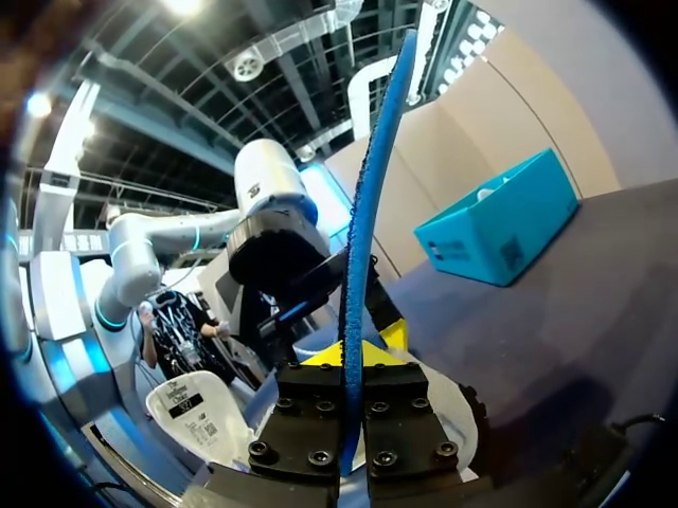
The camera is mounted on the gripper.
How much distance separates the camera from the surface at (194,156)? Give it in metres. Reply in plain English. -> Along the camera's viewing axis, the surface at (194,156) is 3.25m out.
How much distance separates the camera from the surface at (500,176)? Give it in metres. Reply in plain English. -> Along the camera's viewing axis, the surface at (500,176) is 0.50m out.
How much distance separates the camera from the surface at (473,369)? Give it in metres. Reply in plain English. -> Along the camera's viewing axis, the surface at (473,369) is 0.20m out.
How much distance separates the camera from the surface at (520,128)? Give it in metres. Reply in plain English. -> Along the camera's viewing axis, the surface at (520,128) is 1.31m out.
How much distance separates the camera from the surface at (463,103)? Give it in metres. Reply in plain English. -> Along the camera's viewing axis, the surface at (463,103) is 1.61m out.
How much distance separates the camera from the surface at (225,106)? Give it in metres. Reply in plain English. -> Along the camera's viewing axis, the surface at (225,106) is 3.01m out.
